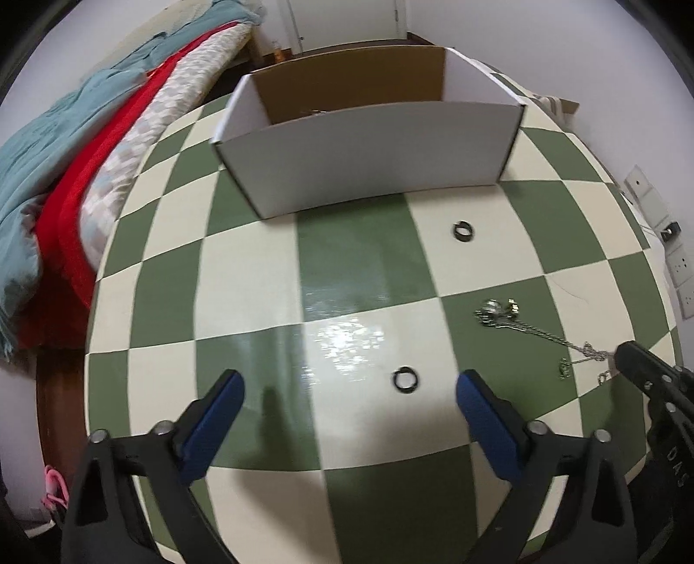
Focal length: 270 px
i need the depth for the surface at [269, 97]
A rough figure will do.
0.18 m
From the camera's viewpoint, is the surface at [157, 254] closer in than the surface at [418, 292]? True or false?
False
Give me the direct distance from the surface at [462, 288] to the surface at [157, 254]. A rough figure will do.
0.23 m
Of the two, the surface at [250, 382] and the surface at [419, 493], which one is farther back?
The surface at [250, 382]
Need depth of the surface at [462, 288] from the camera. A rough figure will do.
0.14 m
